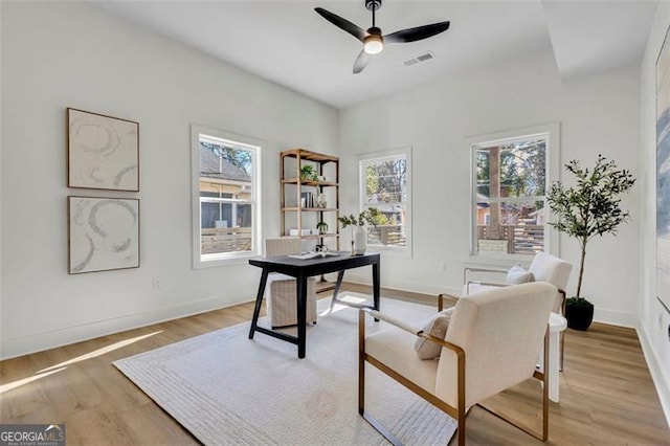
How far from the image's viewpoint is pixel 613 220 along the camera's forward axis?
10.9 ft

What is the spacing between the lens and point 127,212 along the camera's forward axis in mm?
3217

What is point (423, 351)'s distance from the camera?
152 cm

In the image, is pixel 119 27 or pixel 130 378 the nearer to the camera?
pixel 130 378

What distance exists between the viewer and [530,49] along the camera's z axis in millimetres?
3744

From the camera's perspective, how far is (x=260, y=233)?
15.1 ft

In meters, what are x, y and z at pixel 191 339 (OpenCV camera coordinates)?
(-1.32, 1.07, 2.96)

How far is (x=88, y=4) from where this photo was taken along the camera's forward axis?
300cm

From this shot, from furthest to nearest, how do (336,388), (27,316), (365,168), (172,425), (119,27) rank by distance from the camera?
(365,168) → (119,27) → (27,316) → (336,388) → (172,425)

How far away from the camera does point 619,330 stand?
3.21 m

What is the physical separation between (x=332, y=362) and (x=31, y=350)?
2522 millimetres

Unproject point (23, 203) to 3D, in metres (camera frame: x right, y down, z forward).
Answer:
(-2.56, -0.16, 2.65)

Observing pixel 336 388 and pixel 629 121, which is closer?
pixel 336 388

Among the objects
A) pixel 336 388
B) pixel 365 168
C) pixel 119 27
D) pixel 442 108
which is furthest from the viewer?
pixel 365 168

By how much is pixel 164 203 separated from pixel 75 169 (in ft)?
2.80

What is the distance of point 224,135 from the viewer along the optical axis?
4117 millimetres

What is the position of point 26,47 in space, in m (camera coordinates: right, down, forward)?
(-2.56, -1.46, 2.68)

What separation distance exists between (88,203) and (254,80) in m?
2.62

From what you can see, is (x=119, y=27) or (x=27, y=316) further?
(x=119, y=27)

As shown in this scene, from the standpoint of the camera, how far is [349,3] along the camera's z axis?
2.91m

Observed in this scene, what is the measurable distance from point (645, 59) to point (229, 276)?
16.2 feet

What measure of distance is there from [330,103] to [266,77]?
1.32 meters

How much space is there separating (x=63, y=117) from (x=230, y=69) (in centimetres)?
199
